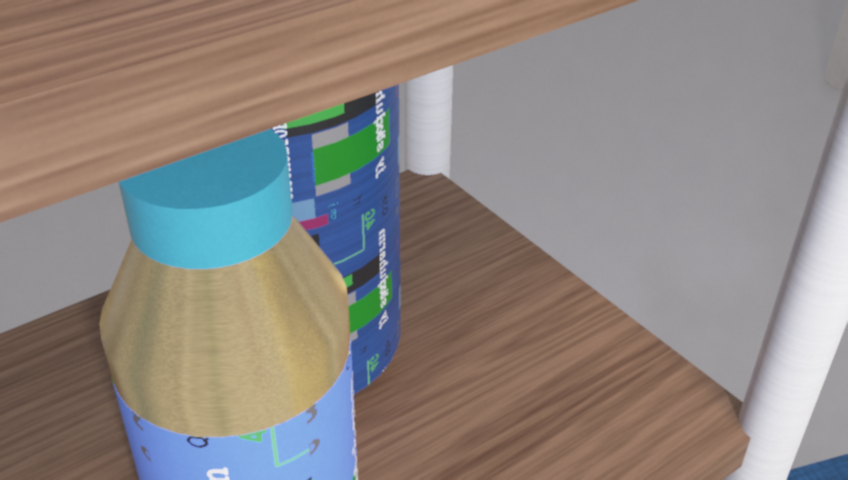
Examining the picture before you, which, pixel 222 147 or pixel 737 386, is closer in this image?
pixel 222 147

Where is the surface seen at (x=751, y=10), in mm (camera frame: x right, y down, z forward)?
(984, -690, 2891)

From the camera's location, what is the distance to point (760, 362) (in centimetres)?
25.8

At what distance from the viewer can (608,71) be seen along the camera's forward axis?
2582mm

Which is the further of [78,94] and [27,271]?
[27,271]

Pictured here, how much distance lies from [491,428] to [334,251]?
7.3 cm

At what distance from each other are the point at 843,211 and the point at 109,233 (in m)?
1.940

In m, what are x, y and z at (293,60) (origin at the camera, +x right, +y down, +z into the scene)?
(-0.015, -0.020, 0.109)

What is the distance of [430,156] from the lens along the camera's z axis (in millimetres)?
365

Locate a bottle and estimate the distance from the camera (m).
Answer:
(229, 325), 0.172 m

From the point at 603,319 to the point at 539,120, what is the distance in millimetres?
2110

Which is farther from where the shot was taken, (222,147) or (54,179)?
(222,147)

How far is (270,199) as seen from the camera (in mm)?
167

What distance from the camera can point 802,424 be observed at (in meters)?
0.263

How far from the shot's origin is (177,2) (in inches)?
4.28

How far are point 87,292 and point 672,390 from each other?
173.7 centimetres

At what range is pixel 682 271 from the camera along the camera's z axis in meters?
1.930

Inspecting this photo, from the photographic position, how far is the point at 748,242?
200.6 cm
